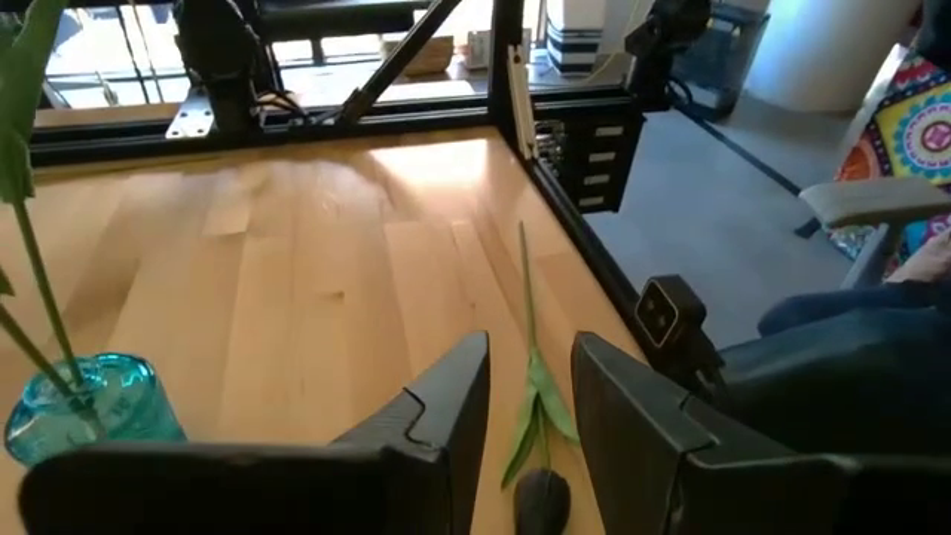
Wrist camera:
does the tool need to go right to center on the stem near (64, 342)
No
How far forward of the tool tip is the stem near (64, 342), along the tool axis? A rough figure will do.
Approx. 0.14 m
